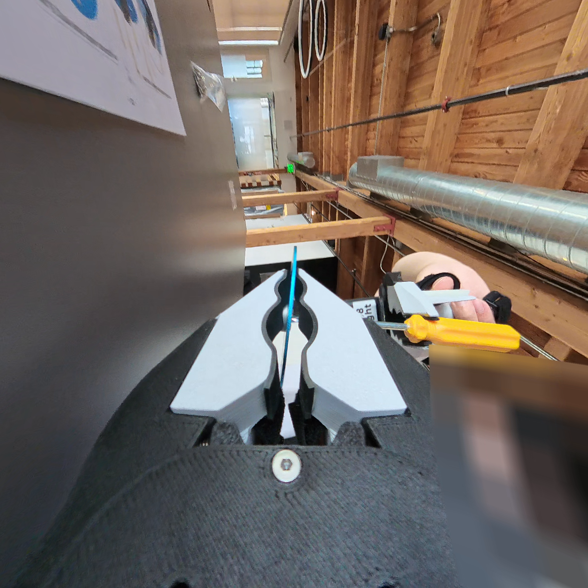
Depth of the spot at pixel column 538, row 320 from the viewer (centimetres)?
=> 157.7 cm
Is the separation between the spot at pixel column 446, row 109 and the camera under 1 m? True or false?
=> false
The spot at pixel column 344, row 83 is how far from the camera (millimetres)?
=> 4875 mm
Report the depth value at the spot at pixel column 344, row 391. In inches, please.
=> 2.7 in
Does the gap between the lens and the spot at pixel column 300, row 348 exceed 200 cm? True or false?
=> false
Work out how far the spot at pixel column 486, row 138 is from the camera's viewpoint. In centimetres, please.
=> 234.8 cm
